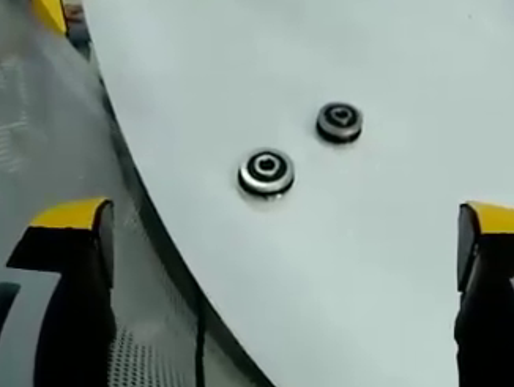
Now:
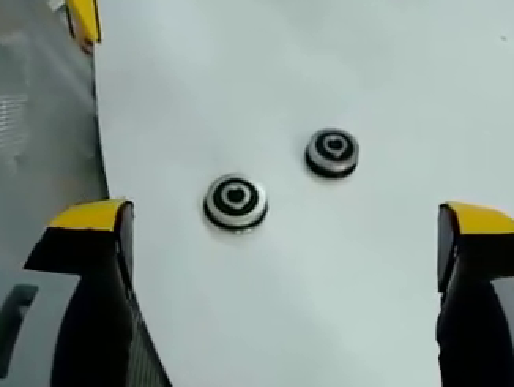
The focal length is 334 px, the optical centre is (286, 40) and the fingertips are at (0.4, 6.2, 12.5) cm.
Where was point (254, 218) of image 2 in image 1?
[284, 183]
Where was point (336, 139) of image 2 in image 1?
[342, 110]
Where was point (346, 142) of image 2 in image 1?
[350, 112]
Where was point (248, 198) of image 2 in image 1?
[277, 166]
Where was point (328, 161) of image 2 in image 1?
[337, 129]
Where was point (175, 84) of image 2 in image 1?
[183, 80]
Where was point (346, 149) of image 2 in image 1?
[351, 117]
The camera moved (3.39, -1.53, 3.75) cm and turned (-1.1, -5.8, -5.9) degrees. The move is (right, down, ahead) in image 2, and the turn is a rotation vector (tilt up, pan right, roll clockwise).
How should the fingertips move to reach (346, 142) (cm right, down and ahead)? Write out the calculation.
Match in image 1: (350, 112)
Lens distortion: small
With the camera's turn undone = (350, 112) rotated by (1.1, 5.8, 5.9) degrees = (378, 115)
Shift in x = 378 - 346 = 32 px
Pixels from centre = 378 - 286 = 92 px
Depth = (focal length * move right - pixels from centre * move ahead) / shift = (334 * 3.39 - 92 * 3.75) / 32 = (1132.26 - 345) / 32 = 787.26 / 32 = 24.6 cm
Right of the camera ≈ 4.6 cm
Down from the camera ≈ 7.8 cm
Offset = (right, down, depth) - fingertips = (4.6, 7.8, 24.6) - (0.4, 6.2, 12.5) = (4.2, 1.6, 12.1) cm
Between the fingers? no
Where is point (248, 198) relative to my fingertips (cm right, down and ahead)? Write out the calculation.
Match in image 1: (277, 166)
Lens distortion: significant, but it mostly cancels in the depth
With the camera's turn undone = (277, 166) rotated by (1.1, 5.8, 5.9) degrees = (298, 159)
Shift in x = 298 - 248 = 50 px
Pixels from centre = 298 - 286 = 12 px
Depth = (focal length * move right - pixels from centre * move ahead) / shift = (334 * 3.39 - 12 * 3.75) / 50 = (1132.26 - 45) / 50 = 1087.26 / 50 = 21.7 cm
Right of the camera ≈ -2.7 cm
Down from the camera ≈ 11.2 cm
Offset = (right, down, depth) - fingertips = (-2.7, 11.2, 21.7) - (0.4, 6.2, 12.5) = (-3.1, 5.0, 9.2) cm
Between the fingers? no
